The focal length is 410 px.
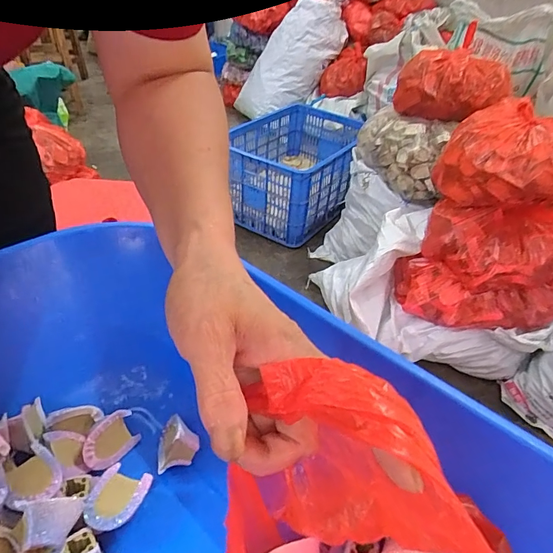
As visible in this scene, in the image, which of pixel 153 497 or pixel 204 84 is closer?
pixel 204 84

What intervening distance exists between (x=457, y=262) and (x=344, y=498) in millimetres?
797

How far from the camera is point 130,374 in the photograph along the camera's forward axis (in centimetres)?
47.1

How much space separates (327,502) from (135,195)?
64.9cm

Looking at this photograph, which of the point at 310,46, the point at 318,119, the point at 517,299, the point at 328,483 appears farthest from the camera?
the point at 310,46

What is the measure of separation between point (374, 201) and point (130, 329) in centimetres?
94.8

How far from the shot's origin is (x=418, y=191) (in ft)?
3.85

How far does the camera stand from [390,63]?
204.8 centimetres

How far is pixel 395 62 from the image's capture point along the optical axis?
2041 millimetres

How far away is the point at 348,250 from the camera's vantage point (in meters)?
1.38

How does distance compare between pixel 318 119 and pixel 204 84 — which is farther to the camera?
pixel 318 119

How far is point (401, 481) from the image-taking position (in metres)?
0.15

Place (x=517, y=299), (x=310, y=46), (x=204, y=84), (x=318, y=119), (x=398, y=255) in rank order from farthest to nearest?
1. (x=310, y=46)
2. (x=318, y=119)
3. (x=398, y=255)
4. (x=517, y=299)
5. (x=204, y=84)

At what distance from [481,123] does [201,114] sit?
2.798 feet

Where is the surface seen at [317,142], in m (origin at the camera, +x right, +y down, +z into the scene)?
(0.193, -0.635, 1.942)

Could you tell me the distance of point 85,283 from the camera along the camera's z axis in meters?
0.44

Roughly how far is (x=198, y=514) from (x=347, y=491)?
0.589 ft

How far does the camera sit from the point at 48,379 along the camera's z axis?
0.42 m

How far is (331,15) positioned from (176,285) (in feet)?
8.17

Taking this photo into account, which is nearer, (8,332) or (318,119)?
(8,332)

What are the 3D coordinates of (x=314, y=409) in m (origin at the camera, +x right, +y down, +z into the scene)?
(0.016, 0.056, 0.171)

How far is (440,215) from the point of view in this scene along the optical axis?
3.288 ft

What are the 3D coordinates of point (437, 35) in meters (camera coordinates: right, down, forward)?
(0.787, -1.182, 2.014)
